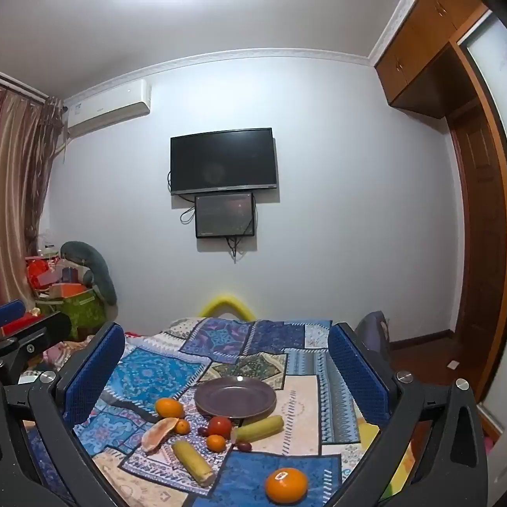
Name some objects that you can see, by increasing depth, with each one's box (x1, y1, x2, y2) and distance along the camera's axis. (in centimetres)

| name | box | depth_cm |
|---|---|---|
| orange fruit | [206, 435, 226, 453] | 34.3 |
| dark red grape | [236, 441, 252, 452] | 34.5 |
| peeled pomelo segment | [141, 418, 179, 452] | 35.7 |
| red tomato | [207, 416, 232, 440] | 38.0 |
| orange fruit | [175, 419, 190, 435] | 39.5 |
| orange fruit | [155, 398, 184, 418] | 42.7 |
| purple plate | [195, 376, 277, 419] | 52.0 |
| white air conditioner | [68, 80, 151, 138] | 148.9 |
| black wall-mounted television | [170, 128, 277, 195] | 149.2 |
| grey plush toy | [60, 241, 117, 306] | 161.1 |

